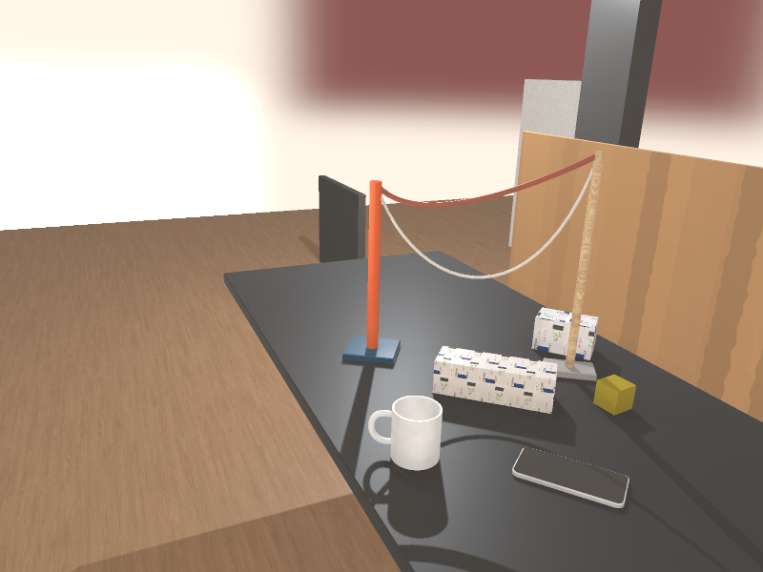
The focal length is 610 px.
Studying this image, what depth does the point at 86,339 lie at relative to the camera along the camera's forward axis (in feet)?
9.29

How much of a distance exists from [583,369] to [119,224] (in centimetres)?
450.2

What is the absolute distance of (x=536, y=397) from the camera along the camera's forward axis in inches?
42.23

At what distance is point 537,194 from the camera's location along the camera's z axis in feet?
6.62

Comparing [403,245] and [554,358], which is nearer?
[554,358]

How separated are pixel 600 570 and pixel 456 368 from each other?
0.43 metres

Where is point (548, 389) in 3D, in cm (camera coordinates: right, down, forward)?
(29.2, 18.0, 106.1)

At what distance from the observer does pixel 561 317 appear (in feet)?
4.28

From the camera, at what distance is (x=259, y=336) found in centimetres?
139.6

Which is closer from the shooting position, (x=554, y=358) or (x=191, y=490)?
(x=554, y=358)

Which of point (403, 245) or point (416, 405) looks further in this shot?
point (403, 245)

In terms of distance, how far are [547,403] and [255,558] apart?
3.145 ft

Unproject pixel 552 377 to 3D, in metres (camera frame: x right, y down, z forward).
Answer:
(0.299, 0.159, 1.064)

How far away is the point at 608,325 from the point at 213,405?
144.3cm

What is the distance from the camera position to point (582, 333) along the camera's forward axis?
127.0cm

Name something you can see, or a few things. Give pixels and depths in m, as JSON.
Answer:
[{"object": "box", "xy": [558, 333], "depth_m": 1.293}, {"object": "cube", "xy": [614, 394], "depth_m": 1.068}]

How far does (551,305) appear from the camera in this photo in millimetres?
2017

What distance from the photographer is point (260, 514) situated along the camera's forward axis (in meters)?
1.75
